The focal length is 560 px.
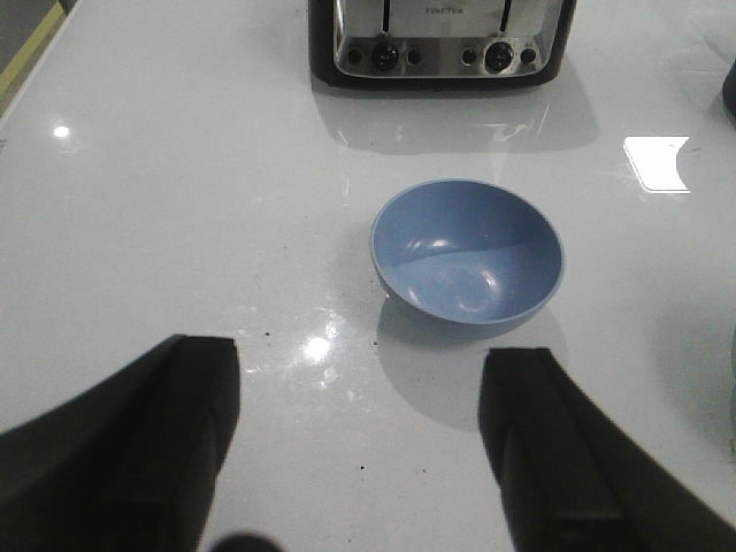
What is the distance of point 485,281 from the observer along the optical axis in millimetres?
441

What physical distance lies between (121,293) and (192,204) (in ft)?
0.338

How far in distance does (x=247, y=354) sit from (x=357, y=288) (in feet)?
0.315

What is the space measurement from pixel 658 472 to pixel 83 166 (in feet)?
1.797

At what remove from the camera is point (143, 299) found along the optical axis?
426 mm

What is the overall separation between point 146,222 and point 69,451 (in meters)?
0.435

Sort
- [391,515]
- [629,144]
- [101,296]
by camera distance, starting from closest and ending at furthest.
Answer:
[391,515], [101,296], [629,144]

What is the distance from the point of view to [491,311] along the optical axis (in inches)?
16.47

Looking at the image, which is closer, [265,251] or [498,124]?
[265,251]

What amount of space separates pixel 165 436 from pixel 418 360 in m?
0.321

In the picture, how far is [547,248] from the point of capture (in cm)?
40.4

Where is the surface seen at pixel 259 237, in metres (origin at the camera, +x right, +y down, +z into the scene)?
(-0.091, -0.011, 0.468)

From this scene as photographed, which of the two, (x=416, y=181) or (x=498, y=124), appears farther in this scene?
(x=498, y=124)

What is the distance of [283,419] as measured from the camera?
0.365 metres

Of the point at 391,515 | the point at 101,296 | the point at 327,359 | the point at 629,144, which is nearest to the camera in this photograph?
the point at 391,515

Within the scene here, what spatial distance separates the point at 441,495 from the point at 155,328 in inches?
8.96

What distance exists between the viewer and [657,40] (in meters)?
0.684

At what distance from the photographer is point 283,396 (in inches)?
14.80

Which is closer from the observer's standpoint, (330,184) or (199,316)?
(199,316)

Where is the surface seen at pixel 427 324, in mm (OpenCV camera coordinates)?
(39, 50, 377)

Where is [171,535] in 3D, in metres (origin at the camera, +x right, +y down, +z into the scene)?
(-0.026, 0.038, 0.076)

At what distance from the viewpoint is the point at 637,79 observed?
2.060 ft

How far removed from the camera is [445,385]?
383 mm
